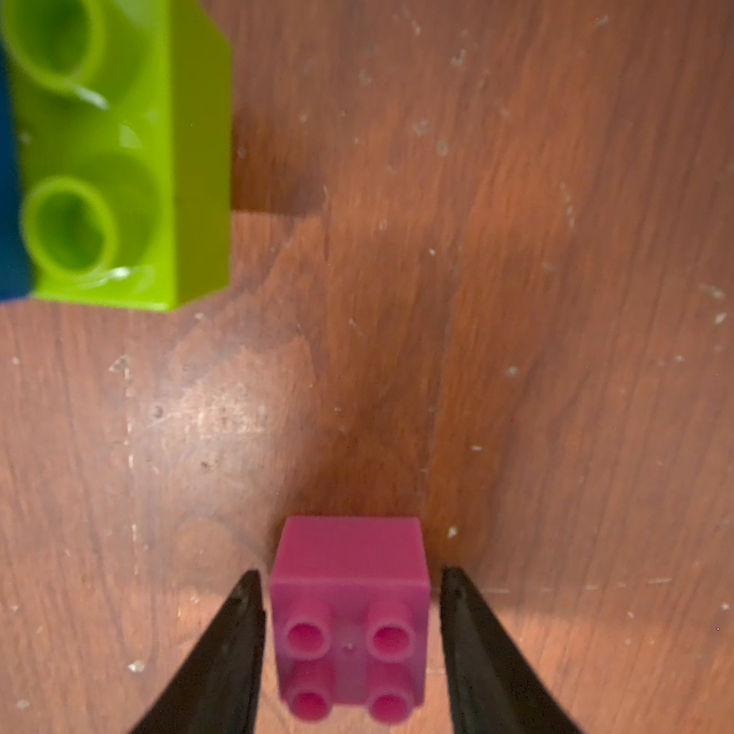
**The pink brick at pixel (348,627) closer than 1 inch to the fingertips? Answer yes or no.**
yes

